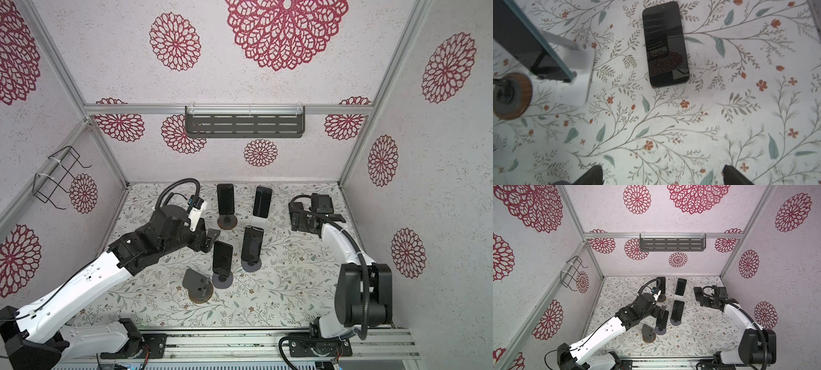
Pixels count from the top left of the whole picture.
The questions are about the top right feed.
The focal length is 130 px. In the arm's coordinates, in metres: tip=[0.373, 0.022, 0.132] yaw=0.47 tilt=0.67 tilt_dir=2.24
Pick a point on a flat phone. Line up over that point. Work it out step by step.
Flat phone: pixel (665, 44)
Where the gripper would land: (673, 147)
Gap right in the picture ≈ -0.010 m
Gap up in the picture ≈ 0.169 m
Picture right, in the arm's axes = (cos(yaw), sin(yaw)) = (cos(0.47), sin(0.47)) = (0.892, 0.453)
Picture up, in the arm's axes = (-sin(yaw), cos(yaw)) = (-0.453, 0.892)
Move = gap right · picture right + gap up · picture up = -0.010 · (0.892, 0.453) + 0.169 · (-0.453, 0.892) = (-0.085, 0.146) m
New position = tip + move = (0.373, 0.022) + (-0.085, 0.146) = (0.288, 0.168) m
Length of the move = √((-0.085)² + 0.146²) = 0.169 m
Lined up already (within 0.02 m)? 0.169 ≥ 0.02, so no
